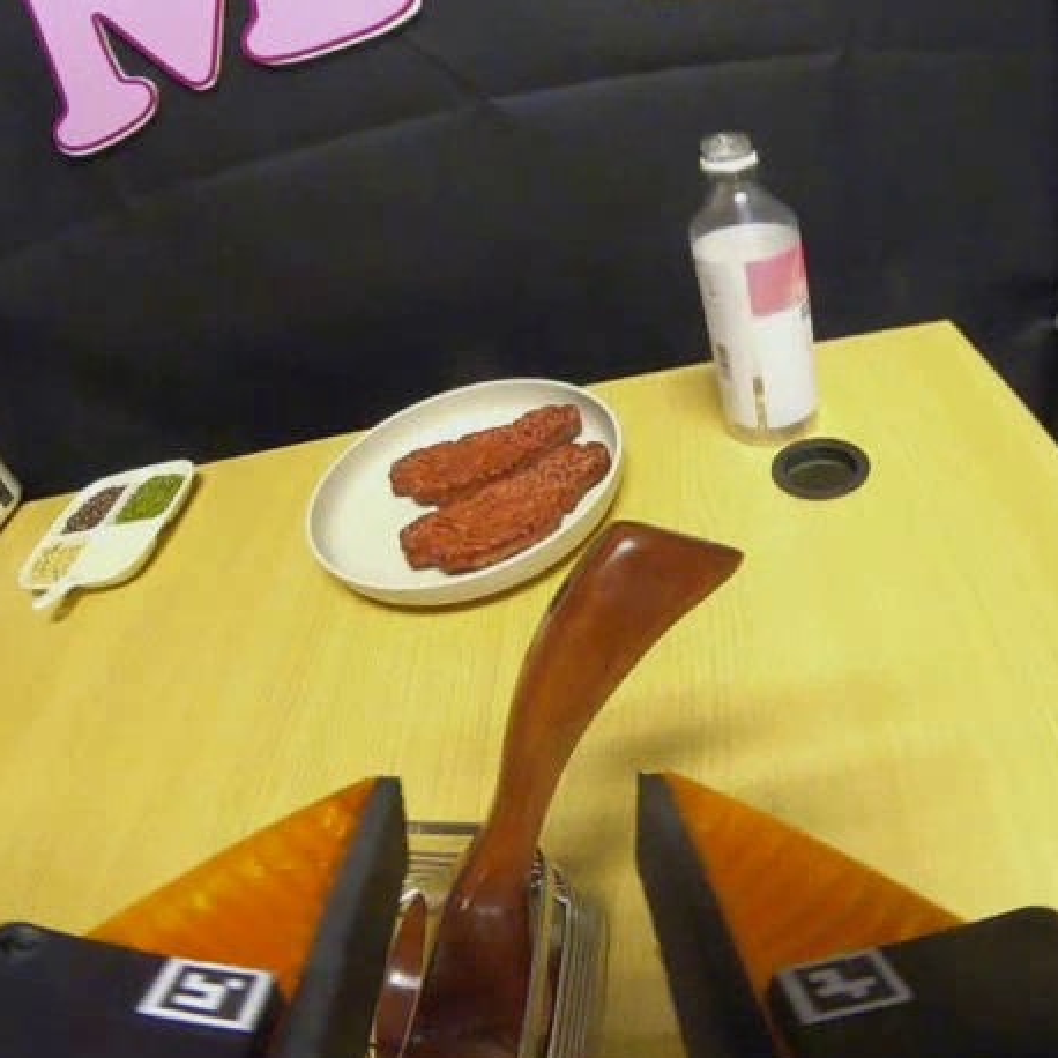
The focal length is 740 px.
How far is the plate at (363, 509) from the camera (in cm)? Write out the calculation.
Physical size ≈ 20.6 cm
Edges: (312, 552), (621, 436)
Size in pixels = √((621 - 312)² + (552 - 436)²) = 330 px
Distance = focal length × physical size / size in pixels = 740 × 20.6 / 330 = 46.2 cm
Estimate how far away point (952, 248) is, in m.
0.560
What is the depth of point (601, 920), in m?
0.212
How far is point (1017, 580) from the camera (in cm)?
27.1
